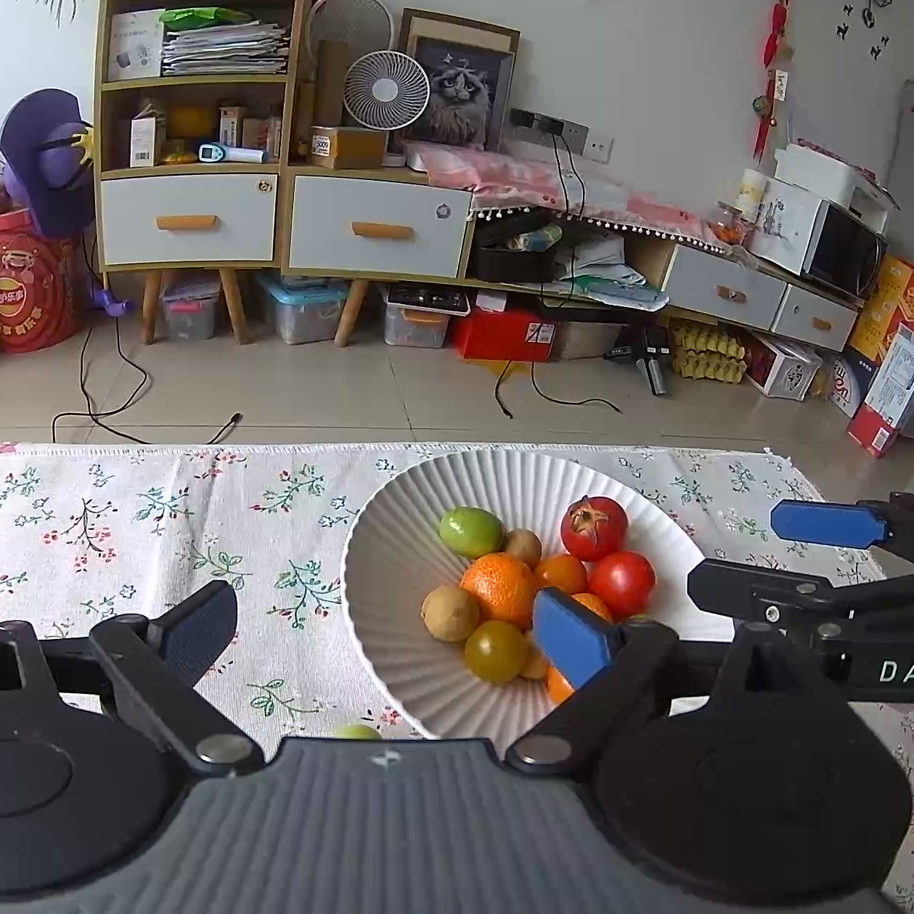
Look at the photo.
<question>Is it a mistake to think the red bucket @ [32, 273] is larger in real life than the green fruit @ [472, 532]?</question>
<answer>No.</answer>
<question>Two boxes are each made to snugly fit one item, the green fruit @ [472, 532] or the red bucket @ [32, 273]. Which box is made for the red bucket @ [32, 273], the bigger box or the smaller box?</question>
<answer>The bigger box.</answer>
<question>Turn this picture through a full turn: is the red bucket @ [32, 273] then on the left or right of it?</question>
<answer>Left.</answer>
